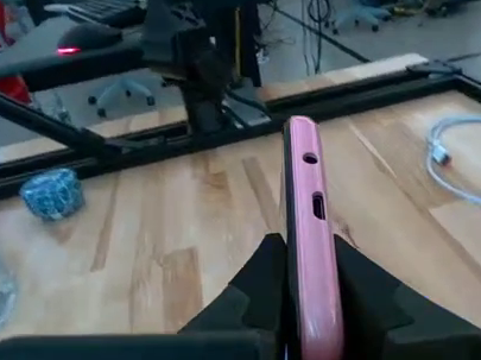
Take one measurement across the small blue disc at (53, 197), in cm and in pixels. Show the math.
Actual span ≈ 5.8 cm
Edge pixels: (43, 172), (61, 217)
Span in pixels = √((61 − 43)² + (217 − 172)²) = 48 px
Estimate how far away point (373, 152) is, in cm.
46.3
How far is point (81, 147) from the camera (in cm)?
49.3
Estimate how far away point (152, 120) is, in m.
0.63
